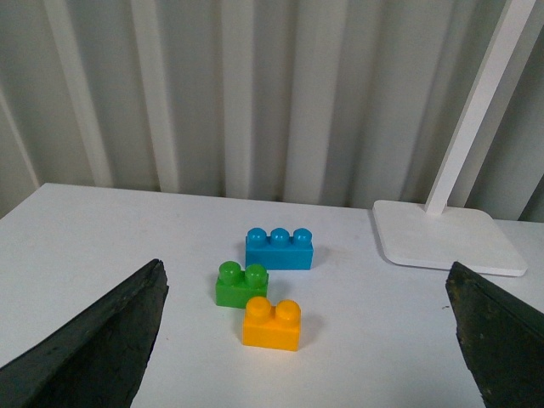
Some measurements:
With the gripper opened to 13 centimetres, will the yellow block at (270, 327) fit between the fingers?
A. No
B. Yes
B

